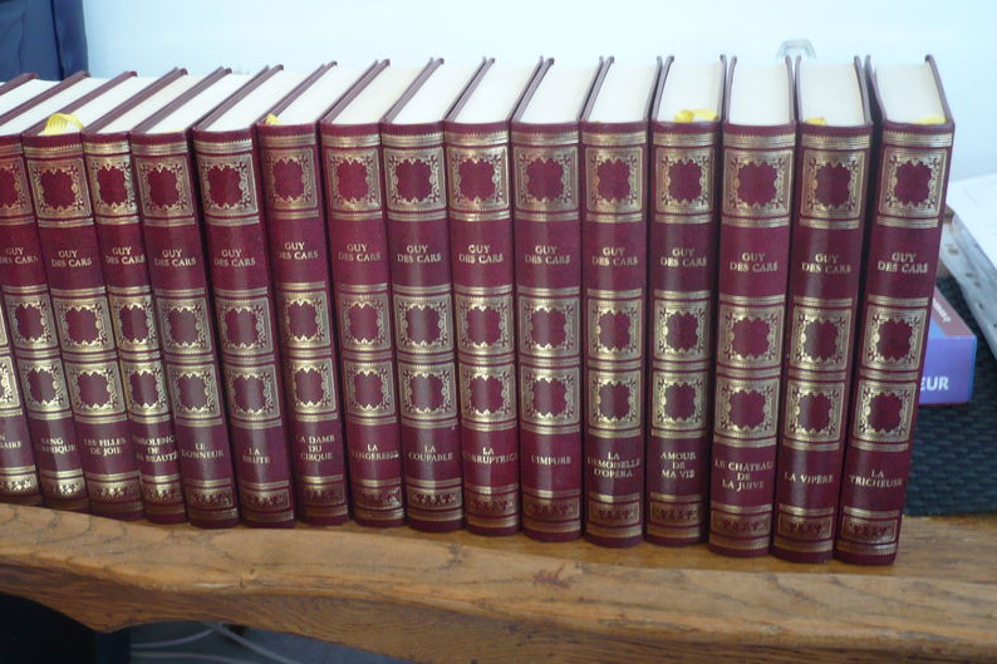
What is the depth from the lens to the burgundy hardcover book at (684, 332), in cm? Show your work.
Opposite edges: (690, 64), (669, 545)
Physical span parallel to the image plane ≈ 23.9 cm
Span in the image = sqrt((690 - 669)^2 + (545 - 64)^2) = 481 px
Focal length ≈ 1270 px
Depth = focal length * physical span / span in the image = 1270 * 23.9 / 481 = 63.1 cm
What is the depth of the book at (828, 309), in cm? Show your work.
Opposite edges: (834, 63), (812, 562)
Physical span parallel to the image plane ≈ 23.4 cm
Span in the image = sqrt((834 - 812)^2 + (562 - 63)^2) = 499 px
Depth = focal length * physical span / span in the image = 1270 * 23.4 / 499 = 59.6 cm
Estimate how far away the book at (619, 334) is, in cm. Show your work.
Opposite edges: (622, 61), (607, 546)
Physical span parallel to the image plane ≈ 24.1 cm
Span in the image = sqrt((622 - 607)^2 + (546 - 61)^2) = 485 px
Depth = focal length * physical span / span in the image = 1270 * 24.1 / 485 = 63.1 cm
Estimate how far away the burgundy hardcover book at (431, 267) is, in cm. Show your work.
Opposite edges: (431, 71), (416, 528)
Physical span parallel to the image plane ≈ 23.1 cm
Span in the image = sqrt((431 - 416)^2 + (528 - 71)^2) = 457 px
Depth = focal length * physical span / span in the image = 1270 * 23.1 / 457 = 64.2 cm
